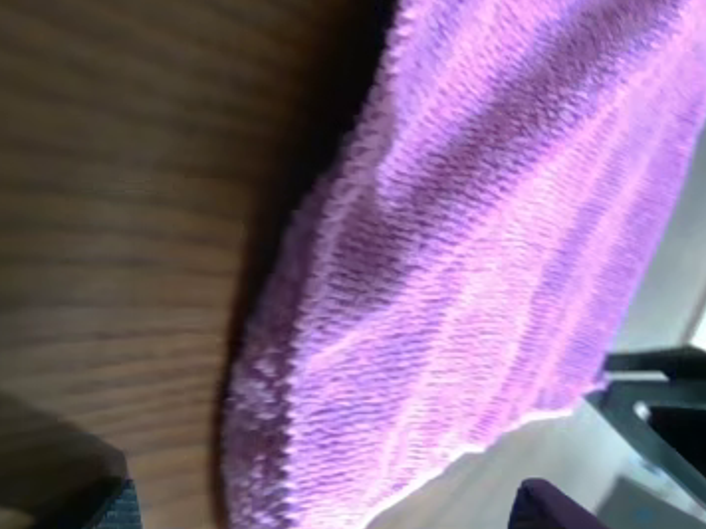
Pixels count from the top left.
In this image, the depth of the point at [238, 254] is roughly 10 centimetres.
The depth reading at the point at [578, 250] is 22 centimetres.
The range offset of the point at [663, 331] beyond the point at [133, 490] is 51 centimetres.
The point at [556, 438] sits 39 centimetres from the camera.
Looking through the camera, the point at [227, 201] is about 9 centimetres away.
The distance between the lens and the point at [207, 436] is 11 centimetres.
